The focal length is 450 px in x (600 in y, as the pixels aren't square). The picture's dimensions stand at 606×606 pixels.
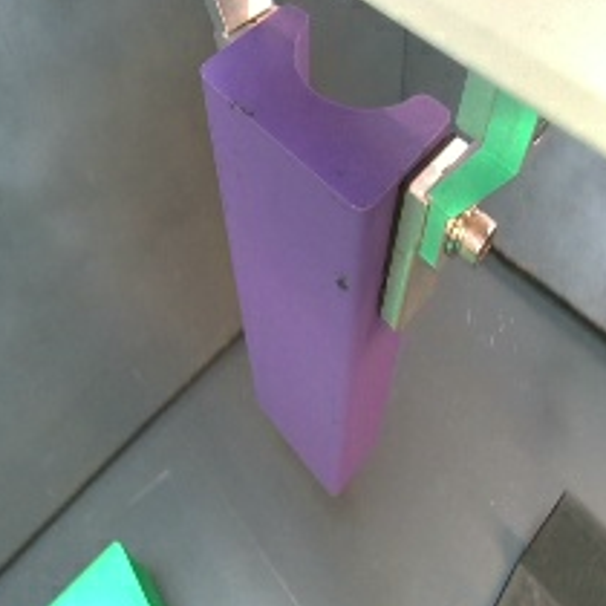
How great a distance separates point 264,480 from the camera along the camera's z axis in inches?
11.23

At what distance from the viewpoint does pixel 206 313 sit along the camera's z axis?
31.5 centimetres

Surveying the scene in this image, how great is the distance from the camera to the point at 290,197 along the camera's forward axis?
0.427 ft

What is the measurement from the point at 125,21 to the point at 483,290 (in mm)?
290

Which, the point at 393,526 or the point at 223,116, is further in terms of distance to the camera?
the point at 393,526

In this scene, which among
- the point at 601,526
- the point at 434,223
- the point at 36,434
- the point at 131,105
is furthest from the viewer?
the point at 131,105

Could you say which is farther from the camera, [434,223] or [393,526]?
[393,526]

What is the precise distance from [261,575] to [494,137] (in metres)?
0.227

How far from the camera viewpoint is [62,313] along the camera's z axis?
26.9cm

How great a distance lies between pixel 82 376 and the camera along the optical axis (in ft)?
0.903

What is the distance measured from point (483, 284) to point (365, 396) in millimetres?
206

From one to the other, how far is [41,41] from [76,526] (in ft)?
0.715

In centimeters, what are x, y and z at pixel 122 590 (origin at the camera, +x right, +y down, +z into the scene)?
(-8.6, 10.2, 21.0)

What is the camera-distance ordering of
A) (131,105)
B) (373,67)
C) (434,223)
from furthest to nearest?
(373,67) → (131,105) → (434,223)

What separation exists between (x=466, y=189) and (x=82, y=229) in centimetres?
24.1

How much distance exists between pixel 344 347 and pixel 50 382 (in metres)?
0.202

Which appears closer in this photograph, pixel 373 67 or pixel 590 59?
pixel 590 59

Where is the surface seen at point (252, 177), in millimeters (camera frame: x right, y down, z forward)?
(-16, -29, 141)

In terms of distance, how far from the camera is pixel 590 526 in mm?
235

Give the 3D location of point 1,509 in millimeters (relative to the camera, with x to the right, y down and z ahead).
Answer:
(-174, 89, 255)

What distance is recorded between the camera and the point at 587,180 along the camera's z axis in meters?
0.328

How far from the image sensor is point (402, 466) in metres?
0.288

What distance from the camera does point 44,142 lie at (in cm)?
26.2
